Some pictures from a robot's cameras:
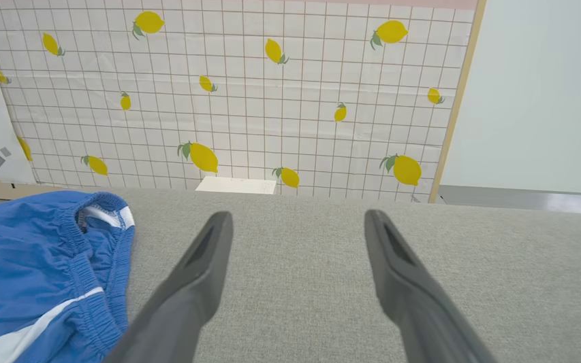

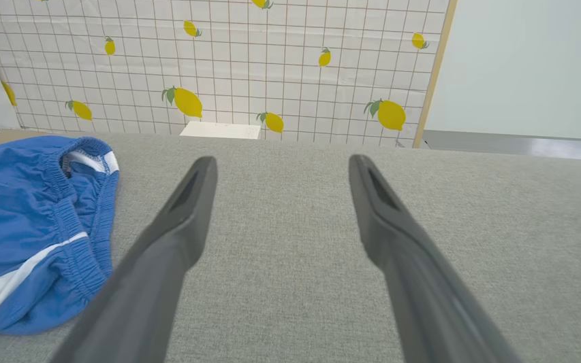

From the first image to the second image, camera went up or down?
down
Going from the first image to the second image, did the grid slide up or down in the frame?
up
